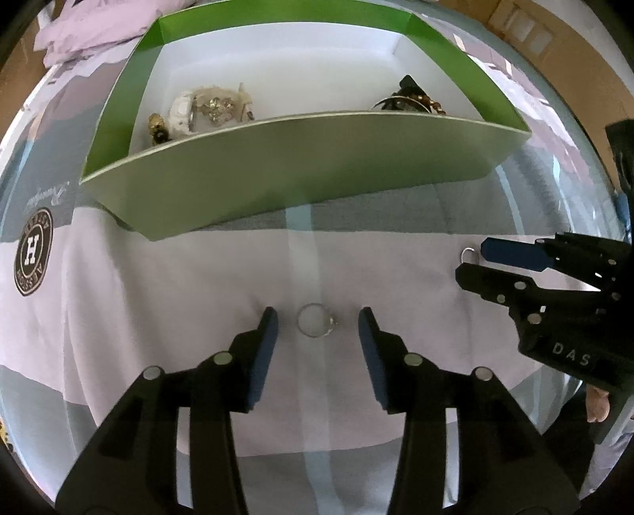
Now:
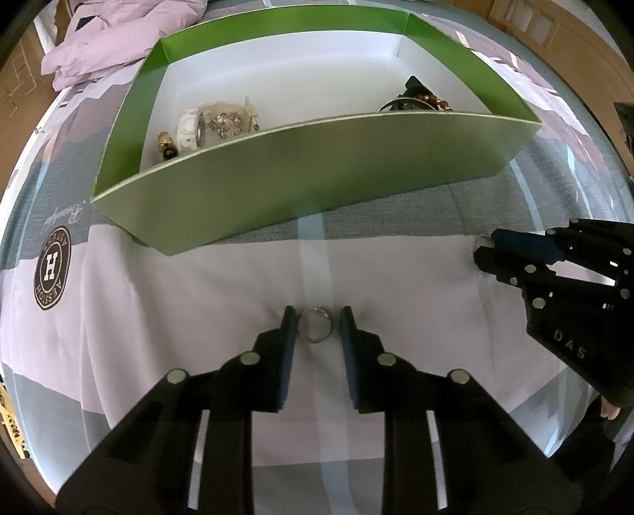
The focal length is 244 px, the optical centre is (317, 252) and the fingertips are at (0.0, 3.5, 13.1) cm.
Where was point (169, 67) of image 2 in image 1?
[164, 48]
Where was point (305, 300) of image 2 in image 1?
[293, 294]
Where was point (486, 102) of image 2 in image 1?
[479, 108]
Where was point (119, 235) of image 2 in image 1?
[104, 219]
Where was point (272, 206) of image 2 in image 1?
[261, 196]
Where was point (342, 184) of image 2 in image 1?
[333, 177]
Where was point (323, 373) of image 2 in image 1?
[308, 366]
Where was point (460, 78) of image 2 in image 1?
[455, 81]
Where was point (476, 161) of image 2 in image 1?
[464, 165]
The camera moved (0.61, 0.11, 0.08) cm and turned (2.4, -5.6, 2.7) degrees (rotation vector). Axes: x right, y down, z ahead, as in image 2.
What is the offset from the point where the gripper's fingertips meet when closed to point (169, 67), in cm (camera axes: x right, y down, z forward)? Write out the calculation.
In image 1: (164, 48)
Lens distortion: too large to triangulate
Estimated depth ≈ 15.3 cm
Right of the camera ≈ -14.5 cm
Down from the camera ≈ -18.1 cm
From the fingertips = (right, down, depth) - fingertips = (-14.5, -18.1, 15.3) - (0.0, 3.5, 13.1) = (-14.5, -21.6, 2.2) cm
If I closed now, would that point be between the fingertips? no
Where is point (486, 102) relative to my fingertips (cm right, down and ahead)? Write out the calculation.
In image 1: (479, 108)
Lens distortion: too large to triangulate
Estimated depth ≈ 14.3 cm
Right of the camera ≈ 14.7 cm
Down from the camera ≈ -13.0 cm
From the fingertips = (right, down, depth) - fingertips = (14.7, -13.0, 14.3) - (0.0, 3.5, 13.1) = (14.7, -16.5, 1.2) cm
If I closed now, would that point be between the fingertips? no
